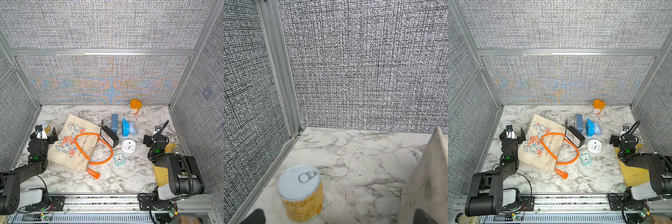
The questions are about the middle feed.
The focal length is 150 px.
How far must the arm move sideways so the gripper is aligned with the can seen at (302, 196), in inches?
About 2.0 inches to the left.
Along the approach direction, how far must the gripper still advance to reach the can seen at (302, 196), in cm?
10.2 centimeters from the fingertips.
